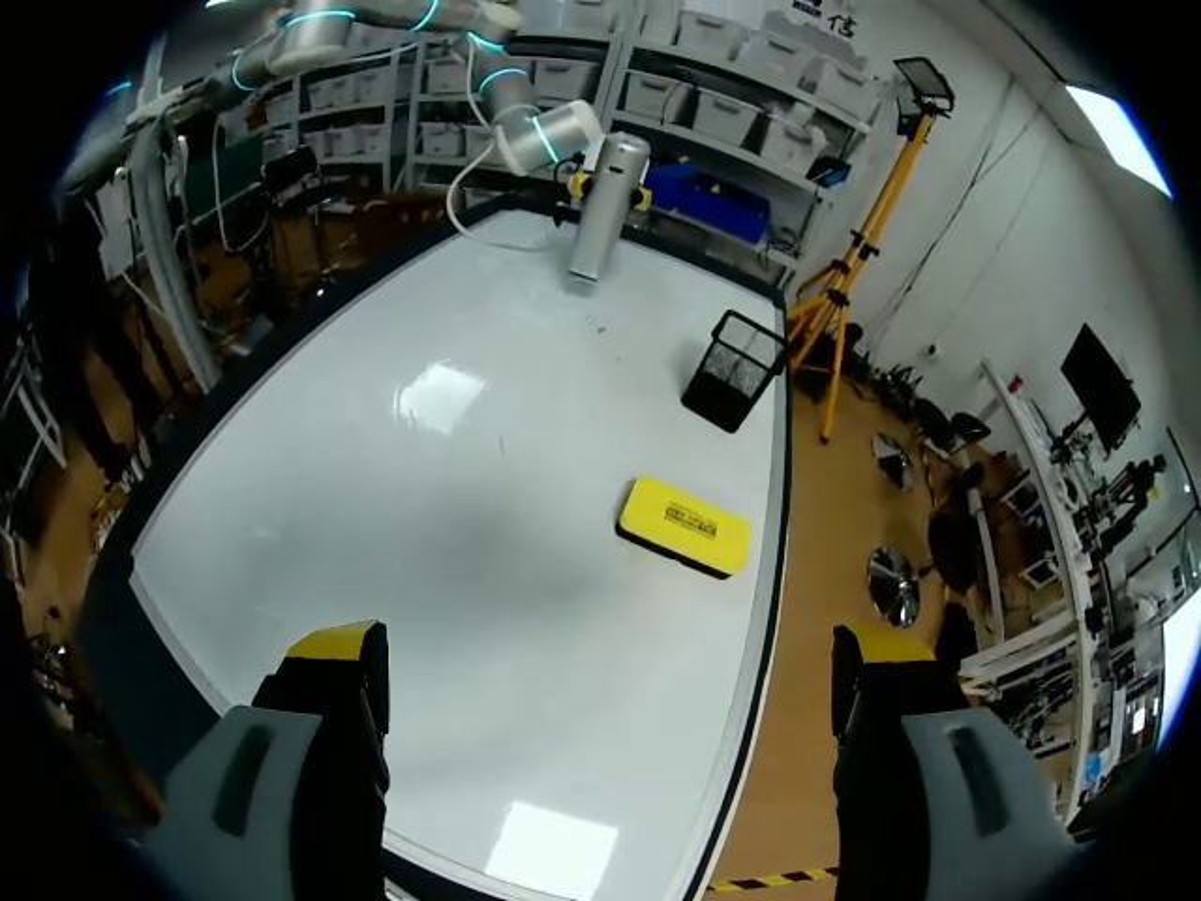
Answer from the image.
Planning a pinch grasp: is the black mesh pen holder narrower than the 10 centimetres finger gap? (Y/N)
Y
